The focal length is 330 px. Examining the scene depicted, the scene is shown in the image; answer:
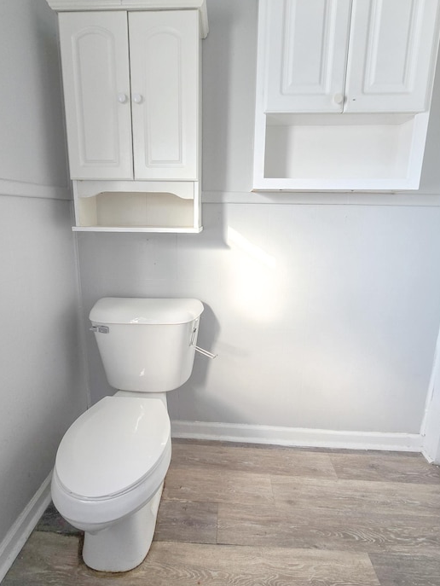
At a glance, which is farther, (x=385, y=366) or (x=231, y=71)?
(x=385, y=366)

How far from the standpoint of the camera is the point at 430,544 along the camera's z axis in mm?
1295

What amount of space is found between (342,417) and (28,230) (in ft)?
5.41

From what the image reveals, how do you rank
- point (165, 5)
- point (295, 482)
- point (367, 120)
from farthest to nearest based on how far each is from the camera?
1. point (295, 482)
2. point (367, 120)
3. point (165, 5)

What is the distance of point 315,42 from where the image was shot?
1.11 metres

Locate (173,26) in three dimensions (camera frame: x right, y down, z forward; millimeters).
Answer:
(-163, -930, 1094)

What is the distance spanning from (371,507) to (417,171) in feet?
4.39

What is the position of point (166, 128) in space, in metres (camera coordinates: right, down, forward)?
(-0.20, -0.61, 1.19)

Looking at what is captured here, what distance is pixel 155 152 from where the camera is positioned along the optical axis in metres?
1.21

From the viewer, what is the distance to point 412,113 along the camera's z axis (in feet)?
3.85

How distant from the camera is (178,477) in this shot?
59.6 inches

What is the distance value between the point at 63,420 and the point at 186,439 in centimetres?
61

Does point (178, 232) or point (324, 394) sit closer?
point (178, 232)

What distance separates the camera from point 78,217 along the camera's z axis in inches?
51.2

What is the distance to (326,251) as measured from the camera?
1488 millimetres

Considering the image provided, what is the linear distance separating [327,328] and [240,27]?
134 centimetres

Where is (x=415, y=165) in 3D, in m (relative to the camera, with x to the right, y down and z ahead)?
(0.72, -0.47, 1.22)

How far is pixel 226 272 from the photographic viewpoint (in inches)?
60.1

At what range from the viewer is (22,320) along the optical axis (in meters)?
1.18

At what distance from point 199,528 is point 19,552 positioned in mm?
639

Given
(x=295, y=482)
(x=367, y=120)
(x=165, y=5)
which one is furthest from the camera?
(x=295, y=482)

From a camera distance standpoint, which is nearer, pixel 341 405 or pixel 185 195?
pixel 185 195

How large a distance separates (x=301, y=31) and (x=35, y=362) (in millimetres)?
1551
